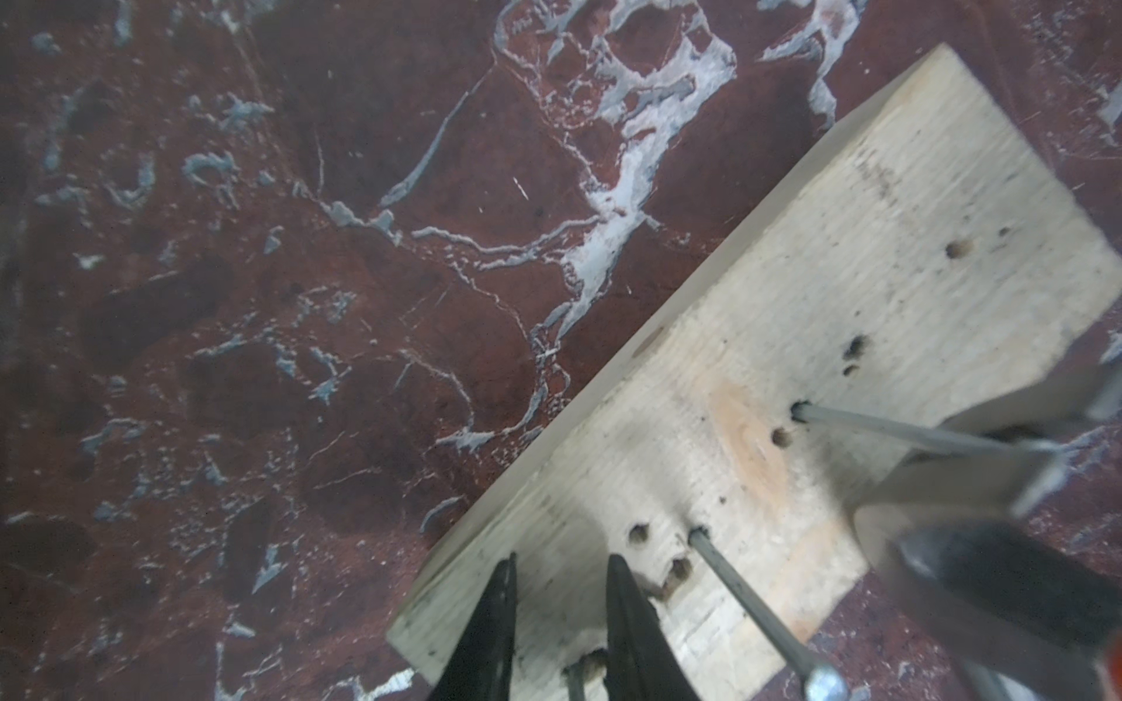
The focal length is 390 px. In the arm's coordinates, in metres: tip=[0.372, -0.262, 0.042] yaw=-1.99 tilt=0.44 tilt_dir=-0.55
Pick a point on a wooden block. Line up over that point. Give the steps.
Wooden block: pixel (819, 292)
Where the gripper would land: (559, 563)
Gap right in the image: about 0.067 m
Gap up in the image: about 0.064 m
Image right, in the arm's axes = (cos(yaw), sin(yaw)) = (cos(-1.99), sin(-1.99)) = (-0.407, -0.913)
Image up, in the arm's axes = (-sin(yaw), cos(yaw)) = (0.913, -0.407)
Move = gap right * image right + gap up * image up = 0.067 * (-0.407, -0.913) + 0.064 * (0.913, -0.407) = (0.031, -0.087) m
Target = tip + move = (0.372, -0.262) + (0.031, -0.087) = (0.403, -0.349) m
Distance to move = sqrt(0.031^2 + (-0.087)^2) = 0.092 m
Lined up to begin with (within 0.02 m)? 0.092 >= 0.02, so no
